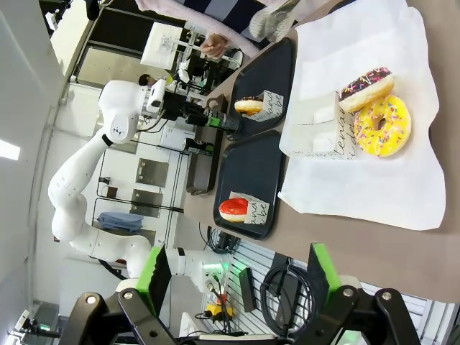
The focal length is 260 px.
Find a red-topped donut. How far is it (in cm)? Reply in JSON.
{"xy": [233, 208], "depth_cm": 59.4}
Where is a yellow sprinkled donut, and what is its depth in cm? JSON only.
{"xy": [387, 114], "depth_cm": 30.2}
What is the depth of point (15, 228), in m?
2.63
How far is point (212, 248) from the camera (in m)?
1.08
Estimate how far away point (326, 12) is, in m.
0.49
